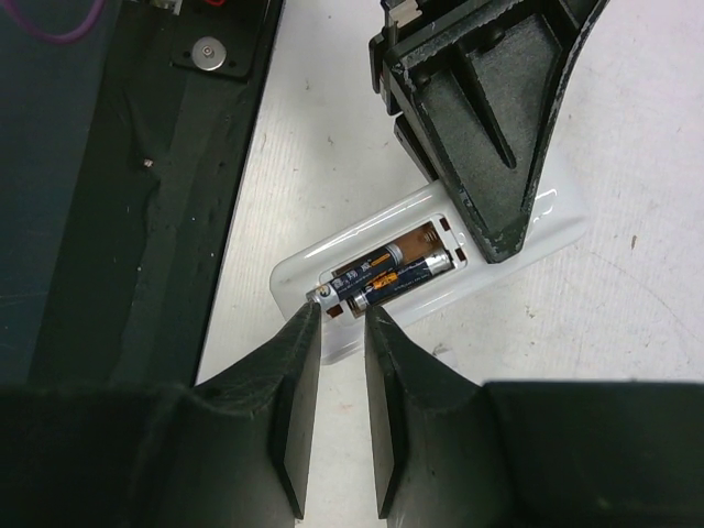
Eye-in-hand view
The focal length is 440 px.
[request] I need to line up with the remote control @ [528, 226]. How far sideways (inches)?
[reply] 2.8 inches right.
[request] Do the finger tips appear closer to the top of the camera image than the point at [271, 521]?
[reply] Yes.
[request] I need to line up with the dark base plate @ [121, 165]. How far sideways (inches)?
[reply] 7.5 inches left.
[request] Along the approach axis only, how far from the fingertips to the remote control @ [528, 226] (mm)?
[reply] Still 37 millimeters.
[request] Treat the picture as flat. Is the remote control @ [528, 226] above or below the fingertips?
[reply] The remote control @ [528, 226] appears above the fingertips in the picture.
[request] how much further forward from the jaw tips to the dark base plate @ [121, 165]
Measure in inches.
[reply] Roughly 8.6 inches ahead of the tips.
